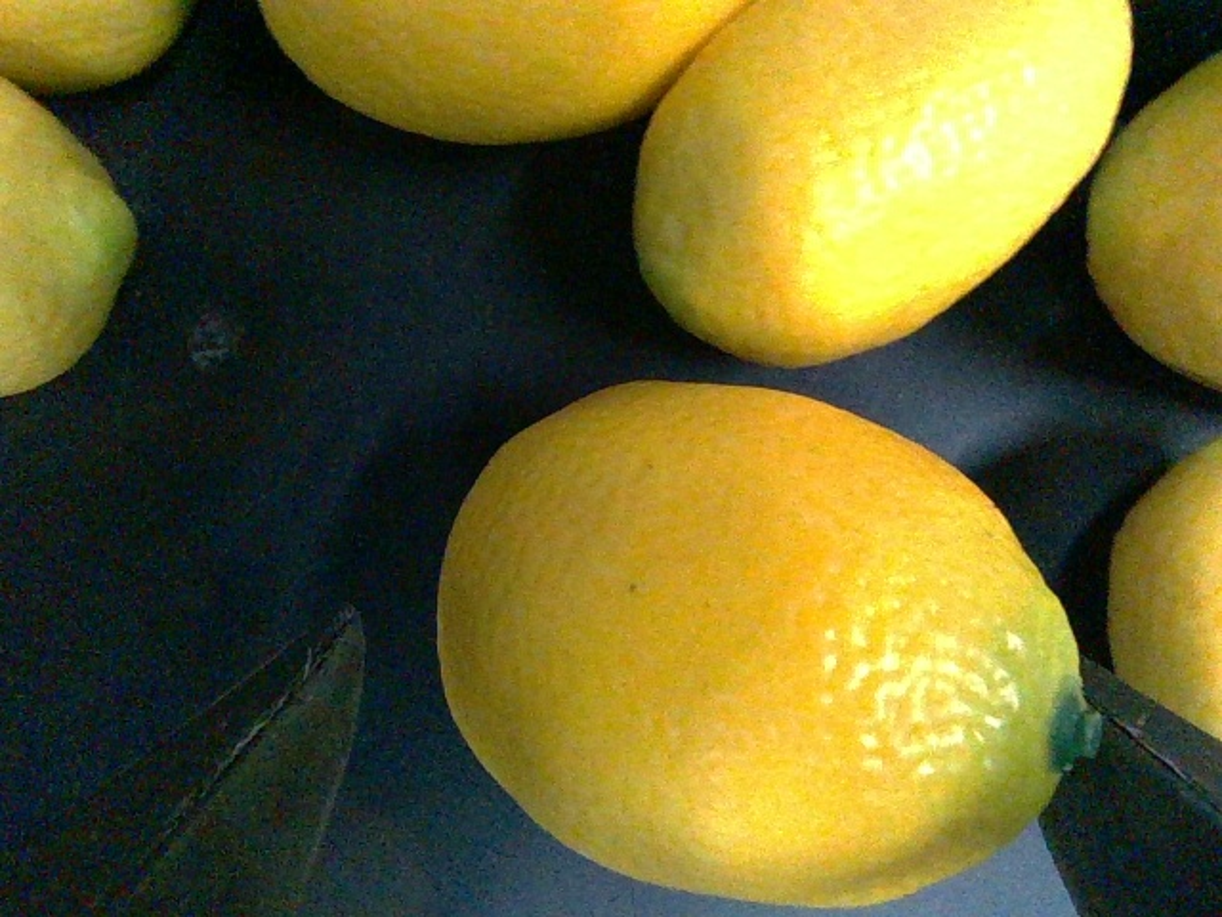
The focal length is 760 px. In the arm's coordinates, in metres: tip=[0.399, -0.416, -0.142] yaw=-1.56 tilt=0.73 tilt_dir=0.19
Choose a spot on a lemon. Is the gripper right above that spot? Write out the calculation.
Lemon: pixel (745, 640)
Spot straight below the gripper: (671, 638)
Gap right in the image ≈ 0.009 m
Gap up in the image ≈ 0.001 m
Image right, in the arm's axes = (cos(yaw), sin(yaw)) = (cos(-1.56), sin(-1.56)) = (0.011, -1.000)
Image up, in the arm's axes = (-sin(yaw), cos(yaw)) = (1.000, 0.011)
Move = gap right × image right + gap up × image up = 0.009 × (0.011, -1.000) + 0.001 × (1.000, 0.011) = (0.001, -0.009) m
New position = tip + move = (0.399, -0.416) + (0.001, -0.009) = (0.400, -0.425) m
Length of the move = √(0.001² + (-0.009)²) = 0.009 m
Lined up (within 0.02 m)? 0.009 < 0.02, so yes
